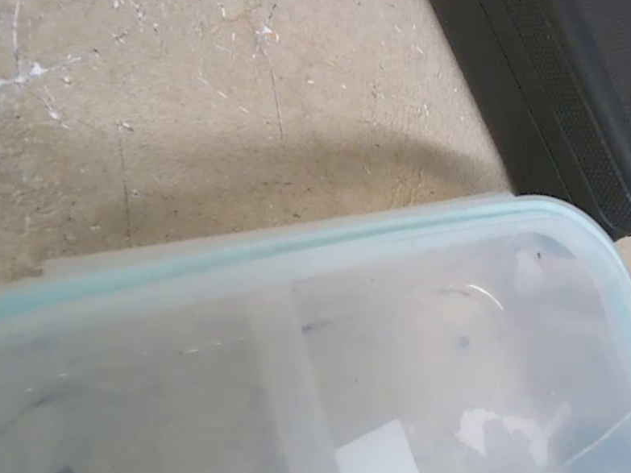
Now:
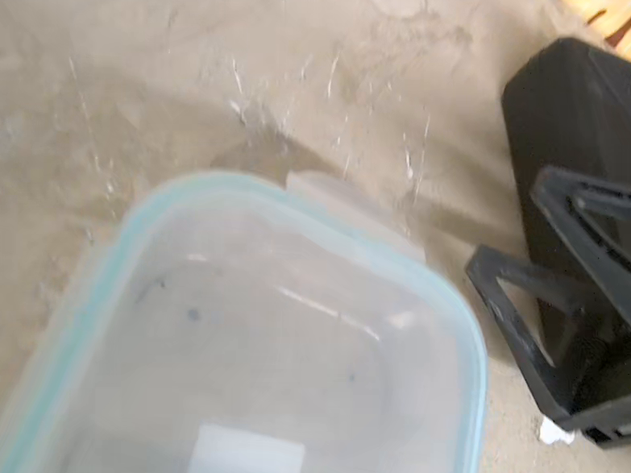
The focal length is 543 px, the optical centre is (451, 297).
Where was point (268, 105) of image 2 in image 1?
out of view
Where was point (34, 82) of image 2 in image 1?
out of view
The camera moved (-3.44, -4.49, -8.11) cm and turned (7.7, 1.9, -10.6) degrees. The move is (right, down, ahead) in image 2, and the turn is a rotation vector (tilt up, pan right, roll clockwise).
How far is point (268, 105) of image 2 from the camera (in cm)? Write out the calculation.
Match in image 1: out of view, so can't triangulate
Depth ≈ 26.7 cm
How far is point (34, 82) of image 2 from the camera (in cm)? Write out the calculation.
Match in image 1: out of view, so can't triangulate
Depth ≈ 20.9 cm
